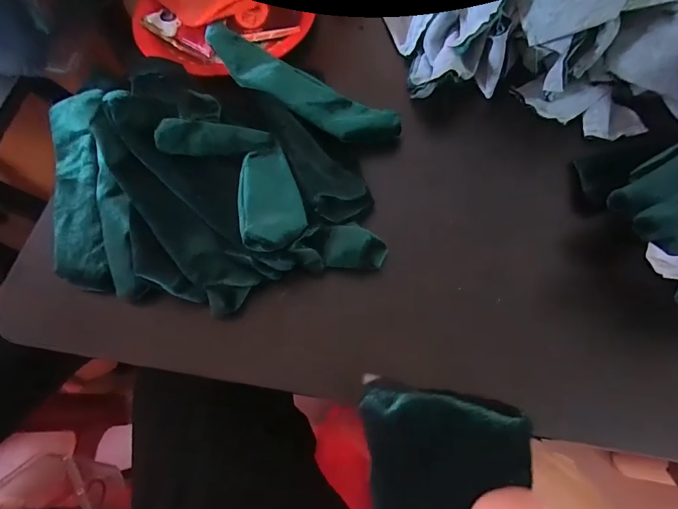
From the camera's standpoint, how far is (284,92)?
0.302 meters

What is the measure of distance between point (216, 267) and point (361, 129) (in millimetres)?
152

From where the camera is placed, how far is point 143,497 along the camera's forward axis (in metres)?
0.325

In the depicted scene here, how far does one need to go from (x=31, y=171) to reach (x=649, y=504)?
138.5cm

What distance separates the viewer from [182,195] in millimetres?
257

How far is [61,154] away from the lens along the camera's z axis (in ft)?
0.982

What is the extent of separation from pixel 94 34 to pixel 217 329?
1.039 ft

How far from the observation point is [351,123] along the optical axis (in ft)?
0.979

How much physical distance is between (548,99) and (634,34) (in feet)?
0.219

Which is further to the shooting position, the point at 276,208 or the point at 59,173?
the point at 59,173

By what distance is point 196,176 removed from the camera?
26.2 centimetres

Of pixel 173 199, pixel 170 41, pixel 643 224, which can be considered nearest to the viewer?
pixel 643 224

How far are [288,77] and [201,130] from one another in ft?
0.300

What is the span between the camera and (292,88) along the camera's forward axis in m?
0.305

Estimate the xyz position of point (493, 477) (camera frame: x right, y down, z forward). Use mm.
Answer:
(39, 57, 98)

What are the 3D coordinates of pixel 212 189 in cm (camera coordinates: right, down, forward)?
(-8.6, -4.4, 26.1)

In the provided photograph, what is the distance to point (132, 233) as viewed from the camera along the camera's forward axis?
9.65 inches

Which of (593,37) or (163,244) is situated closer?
(163,244)

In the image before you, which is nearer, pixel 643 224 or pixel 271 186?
pixel 643 224

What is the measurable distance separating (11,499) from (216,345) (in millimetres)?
583

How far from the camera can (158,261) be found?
0.242 meters

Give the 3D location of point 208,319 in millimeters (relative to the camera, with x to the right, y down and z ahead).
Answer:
(-84, 42, 248)

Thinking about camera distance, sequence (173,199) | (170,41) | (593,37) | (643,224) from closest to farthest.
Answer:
(643,224) → (173,199) → (593,37) → (170,41)
